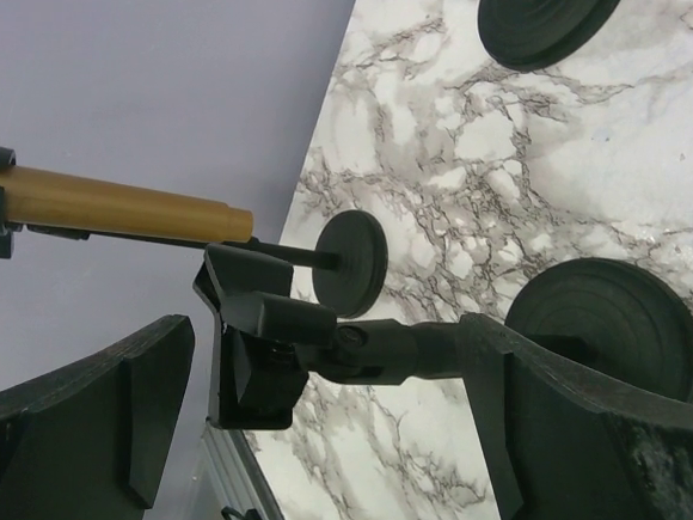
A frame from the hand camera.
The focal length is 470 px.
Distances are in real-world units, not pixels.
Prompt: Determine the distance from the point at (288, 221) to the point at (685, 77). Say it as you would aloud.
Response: Seventeen inches.

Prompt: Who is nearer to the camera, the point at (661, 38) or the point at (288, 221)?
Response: The point at (661, 38).

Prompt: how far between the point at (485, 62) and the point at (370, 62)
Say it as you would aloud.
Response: Six inches.

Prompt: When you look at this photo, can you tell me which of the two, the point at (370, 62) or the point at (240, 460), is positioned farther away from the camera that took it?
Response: The point at (240, 460).

